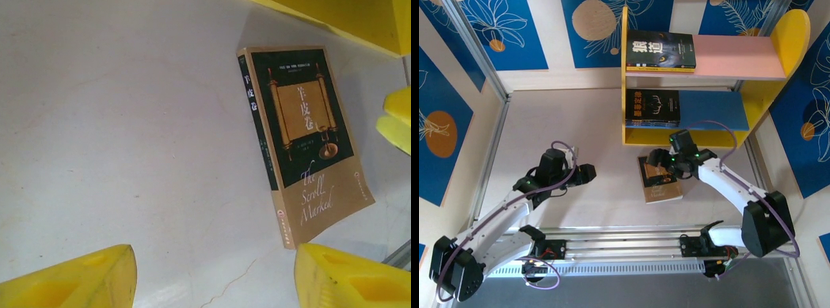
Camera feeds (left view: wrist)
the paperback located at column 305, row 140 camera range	0.34 m.
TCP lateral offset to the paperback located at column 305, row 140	0.10 m to the right.
